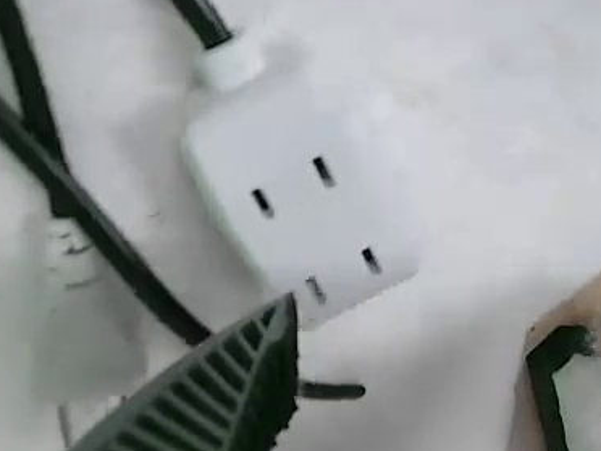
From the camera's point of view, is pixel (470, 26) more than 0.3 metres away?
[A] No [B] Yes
[A]
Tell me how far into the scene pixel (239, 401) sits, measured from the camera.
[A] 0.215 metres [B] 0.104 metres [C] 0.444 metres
[B]
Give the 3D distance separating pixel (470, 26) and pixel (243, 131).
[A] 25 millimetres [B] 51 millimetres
[B]
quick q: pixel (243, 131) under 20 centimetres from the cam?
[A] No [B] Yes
[B]
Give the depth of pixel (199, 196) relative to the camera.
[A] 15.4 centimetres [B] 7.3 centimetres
[A]
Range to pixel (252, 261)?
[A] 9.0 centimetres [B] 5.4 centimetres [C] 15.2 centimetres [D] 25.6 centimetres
[C]
